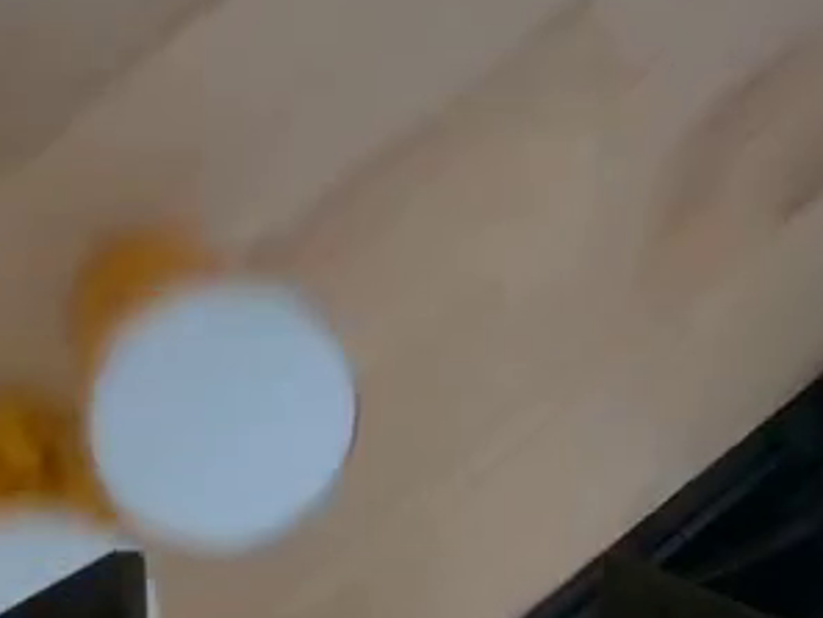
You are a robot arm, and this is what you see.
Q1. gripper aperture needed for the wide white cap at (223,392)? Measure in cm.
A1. 4.2

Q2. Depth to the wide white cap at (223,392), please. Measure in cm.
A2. 13.5

